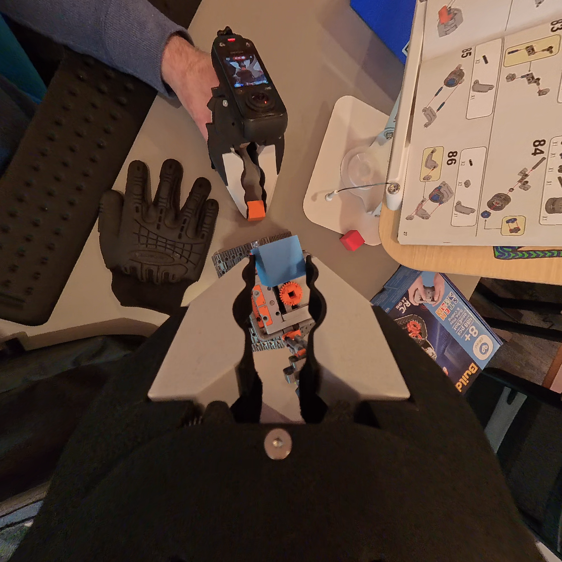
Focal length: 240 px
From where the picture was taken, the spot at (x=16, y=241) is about 0.298 meters away.
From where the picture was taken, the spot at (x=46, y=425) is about 0.284 meters away.
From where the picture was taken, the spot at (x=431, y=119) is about 0.228 meters away.
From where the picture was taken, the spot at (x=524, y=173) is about 0.195 meters away.
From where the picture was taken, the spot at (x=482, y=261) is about 0.213 meters away.
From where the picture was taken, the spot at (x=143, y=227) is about 0.321 meters away.
